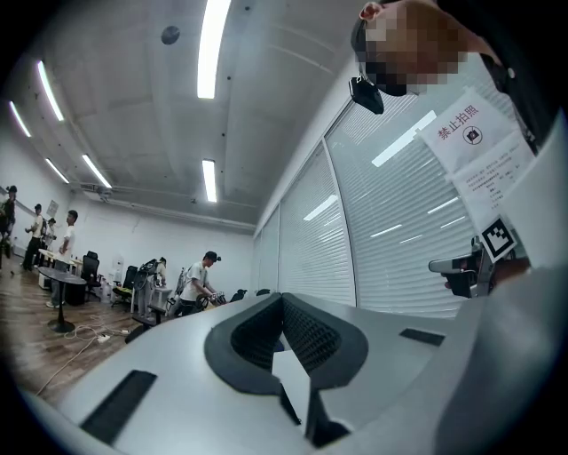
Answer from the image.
Q1. Need the farther of point (218, 264) and point (224, 119) from the camera.
A1. point (218, 264)

Q2. which of point (267, 266) and point (201, 211) does the camera see from farther away
A2. point (201, 211)

Q3. Not the pixel distance, the real one: how far is point (218, 264) from point (195, 228)? No need to be exact. Spell it out.
A3. one hundred twenty-four centimetres

Q4. In this picture, how far from the camera is point (205, 227)? No need to be exact. Spell it out.
A4. three hundred sixty-one centimetres

Q5. Give the depth of point (276, 239) relative to the camera. No need to be exact. Spell it out.
A5. one hundred eighty-six centimetres

Q6. Could you estimate how far point (195, 228) is from the camera? No need to be exact. Spell it out.
A6. three hundred forty-eight centimetres

Q7. Could you tell me how far apart point (201, 211) and point (205, 227) really are? No need to be exact. Spell it out.
A7. forty-nine centimetres

Q8. Taking depth into account, what's the distance between point (276, 239) and point (224, 119)? No need to be exact. Spell it out.
A8. two hundred twenty-three centimetres

